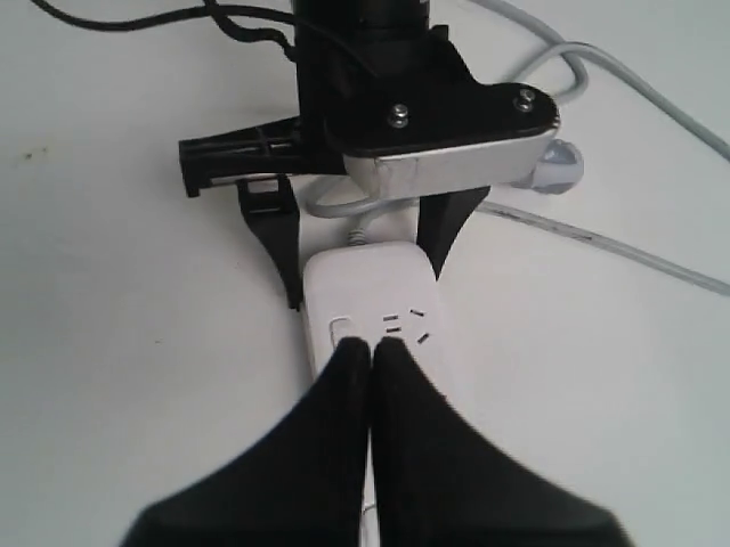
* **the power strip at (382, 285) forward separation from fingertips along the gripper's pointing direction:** 0.175 metres
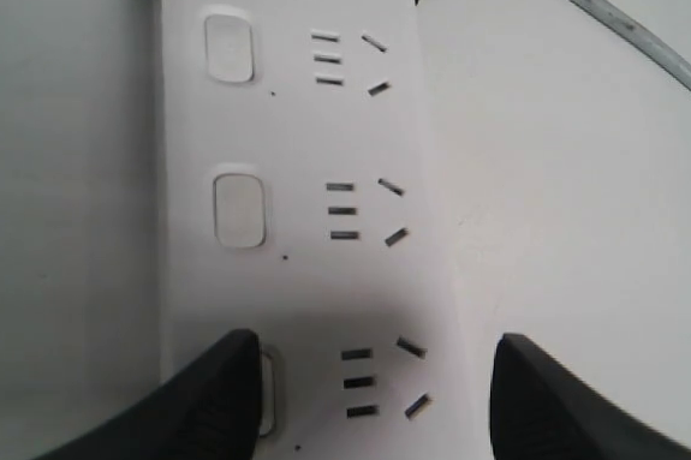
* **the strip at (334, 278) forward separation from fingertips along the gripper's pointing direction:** 0.033 metres
